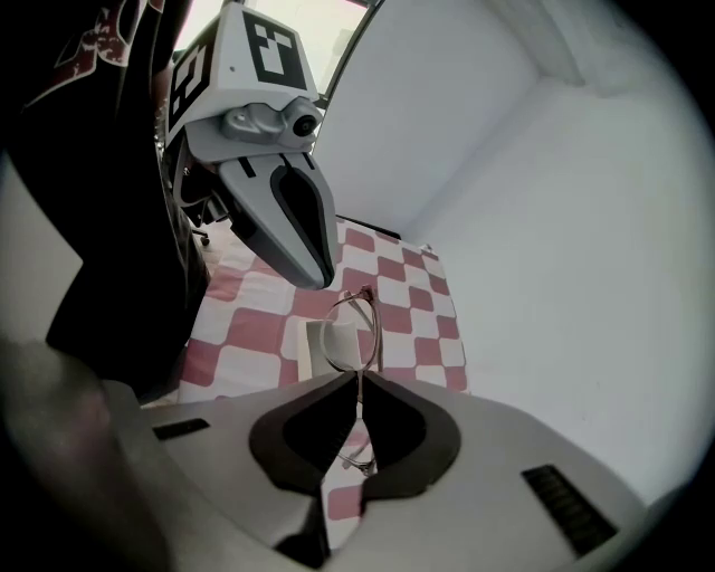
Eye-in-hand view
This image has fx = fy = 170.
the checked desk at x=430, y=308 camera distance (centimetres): 43.6
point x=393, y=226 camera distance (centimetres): 168.5
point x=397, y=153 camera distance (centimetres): 103.2
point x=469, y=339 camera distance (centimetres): 90.7
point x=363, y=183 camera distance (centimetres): 125.9
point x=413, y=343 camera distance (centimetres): 36.0
